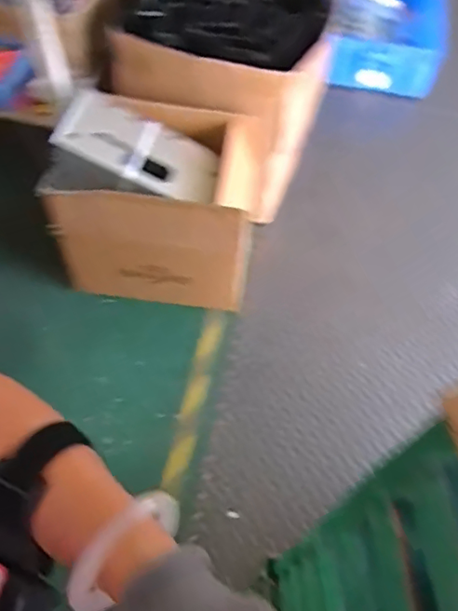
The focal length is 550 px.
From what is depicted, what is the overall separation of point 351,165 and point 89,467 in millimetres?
1908

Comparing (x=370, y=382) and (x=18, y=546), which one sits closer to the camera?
(x=18, y=546)

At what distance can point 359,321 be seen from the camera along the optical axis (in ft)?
4.92

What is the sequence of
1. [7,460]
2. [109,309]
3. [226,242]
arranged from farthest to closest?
[109,309] → [226,242] → [7,460]

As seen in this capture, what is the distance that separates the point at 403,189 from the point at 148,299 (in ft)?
3.49

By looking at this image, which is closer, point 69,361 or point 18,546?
point 18,546

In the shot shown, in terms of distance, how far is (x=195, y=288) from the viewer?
147.7 centimetres

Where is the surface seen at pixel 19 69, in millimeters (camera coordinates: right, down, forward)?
(-530, -595, 1382)

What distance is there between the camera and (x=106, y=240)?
131.4cm

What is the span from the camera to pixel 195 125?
1.37 meters

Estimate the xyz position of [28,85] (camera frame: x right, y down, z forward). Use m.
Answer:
(-0.500, -0.549, 1.366)

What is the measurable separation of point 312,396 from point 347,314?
25.8cm

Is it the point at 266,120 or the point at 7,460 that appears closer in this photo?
the point at 7,460

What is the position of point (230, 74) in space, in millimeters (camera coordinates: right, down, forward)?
(3, -573, 1358)

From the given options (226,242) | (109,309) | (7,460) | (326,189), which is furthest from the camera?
(326,189)

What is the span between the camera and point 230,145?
1381 mm

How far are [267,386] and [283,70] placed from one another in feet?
2.62

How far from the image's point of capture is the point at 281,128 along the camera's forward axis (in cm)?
144.1

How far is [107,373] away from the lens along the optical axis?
55.54 inches

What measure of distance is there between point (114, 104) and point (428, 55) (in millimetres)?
1456

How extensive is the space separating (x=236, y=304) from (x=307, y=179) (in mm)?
744

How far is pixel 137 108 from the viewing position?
51.55 inches

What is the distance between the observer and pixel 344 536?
0.63 m
